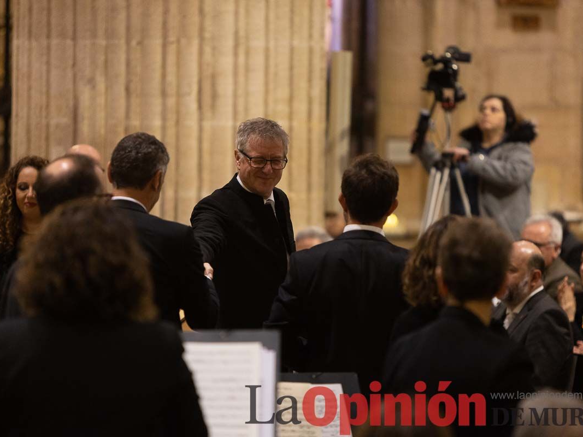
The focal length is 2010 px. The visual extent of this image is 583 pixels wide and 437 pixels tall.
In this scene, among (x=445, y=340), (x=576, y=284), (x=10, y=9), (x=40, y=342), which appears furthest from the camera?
(x=10, y=9)

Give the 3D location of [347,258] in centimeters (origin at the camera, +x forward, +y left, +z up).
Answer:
(715, -20, -14)

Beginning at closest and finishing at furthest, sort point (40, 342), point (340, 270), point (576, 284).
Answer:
point (40, 342) → point (340, 270) → point (576, 284)

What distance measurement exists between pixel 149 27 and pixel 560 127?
5331 millimetres

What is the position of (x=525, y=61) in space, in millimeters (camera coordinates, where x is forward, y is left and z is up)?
(17395, -2025, 1355)

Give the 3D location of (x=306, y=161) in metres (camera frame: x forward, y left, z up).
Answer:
(13.70, -0.10, 0.39)

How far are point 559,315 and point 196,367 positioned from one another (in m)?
3.48

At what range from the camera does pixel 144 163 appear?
684 centimetres

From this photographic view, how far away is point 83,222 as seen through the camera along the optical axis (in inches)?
184

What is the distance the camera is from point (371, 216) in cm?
729

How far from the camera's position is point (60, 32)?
13.4 meters

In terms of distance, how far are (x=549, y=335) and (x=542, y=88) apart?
9.27 meters

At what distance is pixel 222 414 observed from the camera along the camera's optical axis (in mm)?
5341

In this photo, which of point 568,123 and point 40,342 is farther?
point 568,123

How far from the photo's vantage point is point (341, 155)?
15.7m

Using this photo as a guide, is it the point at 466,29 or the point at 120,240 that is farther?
the point at 466,29

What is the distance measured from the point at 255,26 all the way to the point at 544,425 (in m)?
9.34

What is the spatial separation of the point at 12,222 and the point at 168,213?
5.28m

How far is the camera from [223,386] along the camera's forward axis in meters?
5.33

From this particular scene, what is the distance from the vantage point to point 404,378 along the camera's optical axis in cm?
544

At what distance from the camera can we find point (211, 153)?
1351 cm

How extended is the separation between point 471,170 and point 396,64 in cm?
376

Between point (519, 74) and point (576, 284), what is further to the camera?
point (519, 74)
